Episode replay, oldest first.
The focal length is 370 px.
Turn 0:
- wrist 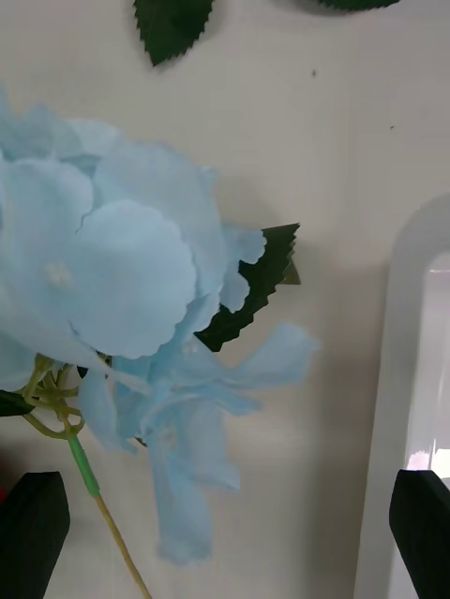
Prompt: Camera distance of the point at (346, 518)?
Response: Roughly 19.2 cm

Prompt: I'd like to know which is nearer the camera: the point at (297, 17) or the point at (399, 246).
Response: The point at (297, 17)

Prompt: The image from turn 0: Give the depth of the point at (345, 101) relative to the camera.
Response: Roughly 15.0 cm

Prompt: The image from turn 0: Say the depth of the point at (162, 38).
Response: Roughly 14.0 cm

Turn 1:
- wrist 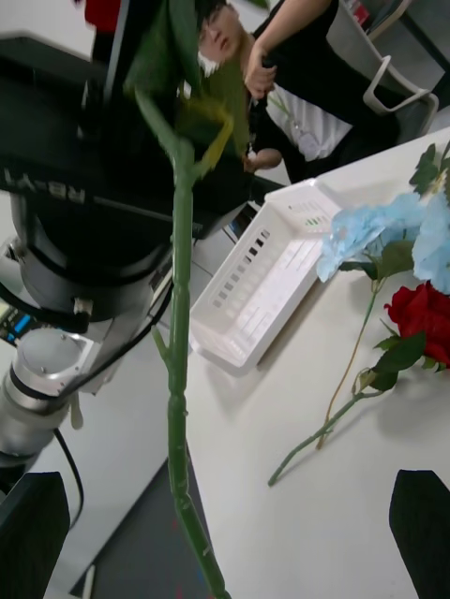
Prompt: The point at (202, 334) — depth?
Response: Roughly 75.5 cm

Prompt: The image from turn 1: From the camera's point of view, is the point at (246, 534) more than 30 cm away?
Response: Yep

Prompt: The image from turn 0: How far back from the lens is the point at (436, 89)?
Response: Roughly 15.2 cm

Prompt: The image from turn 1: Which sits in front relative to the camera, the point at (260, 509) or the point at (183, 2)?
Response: The point at (183, 2)

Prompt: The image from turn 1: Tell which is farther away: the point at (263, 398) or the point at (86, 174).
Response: The point at (263, 398)

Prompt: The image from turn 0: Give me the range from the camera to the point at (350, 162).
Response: Roughly 15.5 cm

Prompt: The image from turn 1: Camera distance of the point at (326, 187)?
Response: Roughly 62.9 cm

